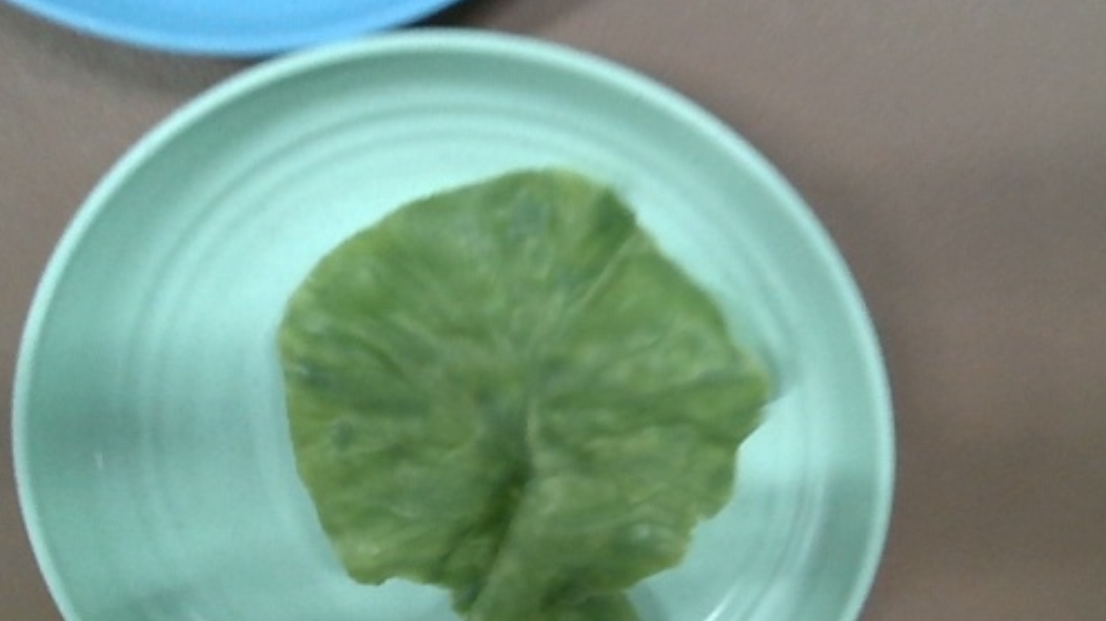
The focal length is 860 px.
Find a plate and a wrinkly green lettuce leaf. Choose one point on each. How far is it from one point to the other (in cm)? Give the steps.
Plate: at (172, 524), depth ≈ 21.0 cm
Wrinkly green lettuce leaf: at (524, 401), depth ≈ 19.9 cm
Offset in the image plane ≈ 9.3 cm
Depth offset = 21.0 - 19.9 = 1.1 cm
Total distance = sqrt(offset in the image plane^2 + depth offset^2) = sqrt(9.3^2 + 1.1^2) = 9.4 cm
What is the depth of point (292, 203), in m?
0.20
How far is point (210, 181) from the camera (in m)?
0.19
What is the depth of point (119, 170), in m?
0.17
